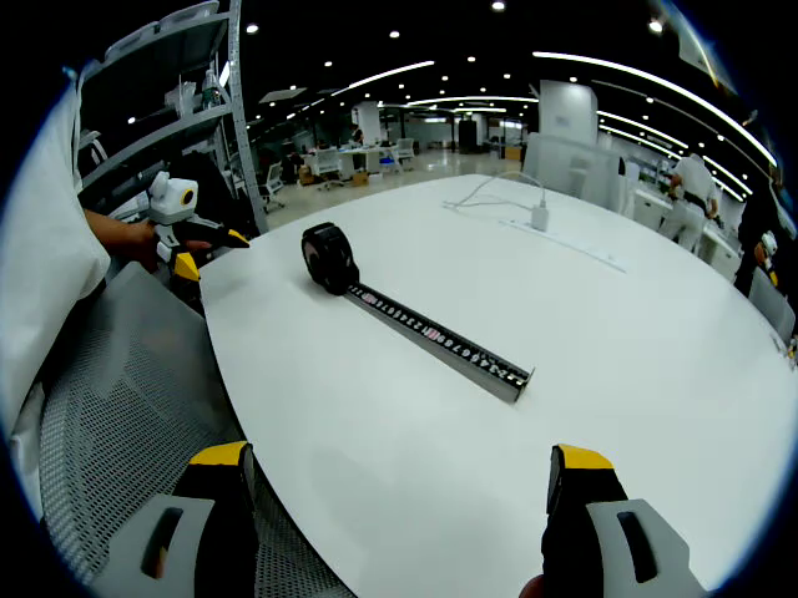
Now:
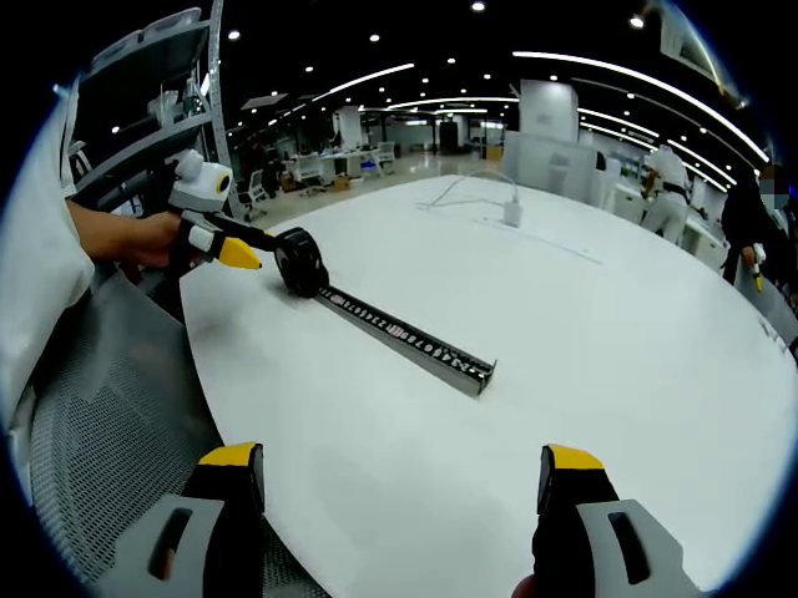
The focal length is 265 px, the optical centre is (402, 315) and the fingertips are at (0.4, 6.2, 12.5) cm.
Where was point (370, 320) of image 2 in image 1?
[405, 322]
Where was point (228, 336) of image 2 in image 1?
[252, 331]
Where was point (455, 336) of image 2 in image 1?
[491, 342]
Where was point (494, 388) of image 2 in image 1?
[529, 395]
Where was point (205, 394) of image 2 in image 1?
[226, 387]
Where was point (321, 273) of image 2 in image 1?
[351, 270]
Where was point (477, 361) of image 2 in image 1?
[515, 368]
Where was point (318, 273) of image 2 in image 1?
[349, 270]
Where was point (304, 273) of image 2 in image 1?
[333, 269]
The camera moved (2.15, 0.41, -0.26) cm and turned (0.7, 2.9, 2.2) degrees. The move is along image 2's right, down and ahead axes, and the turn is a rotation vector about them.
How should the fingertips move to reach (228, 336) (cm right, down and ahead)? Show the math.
Match in image 1: (252, 331)
Lens distortion: too large to triangulate
Estimated depth ~ 27.2 cm
Right of the camera ~ -21.2 cm
Down from the camera ~ 2.6 cm
Offset = (right, down, depth) - fingertips = (-21.2, 2.6, 27.2) - (0.4, 6.2, 12.5) = (-21.6, -3.6, 14.7) cm
Would closing now pinch that exact spot? no
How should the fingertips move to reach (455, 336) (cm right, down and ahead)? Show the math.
Match in image 1: (491, 342)
Lens distortion: too large to triangulate
Estimated depth ~ 25.0 cm
Right of the camera ~ 5.1 cm
Down from the camera ~ 2.1 cm
Offset = (right, down, depth) - fingertips = (5.1, 2.1, 25.0) - (0.4, 6.2, 12.5) = (4.7, -4.1, 12.5) cm
Would closing now pinch that exact spot? no
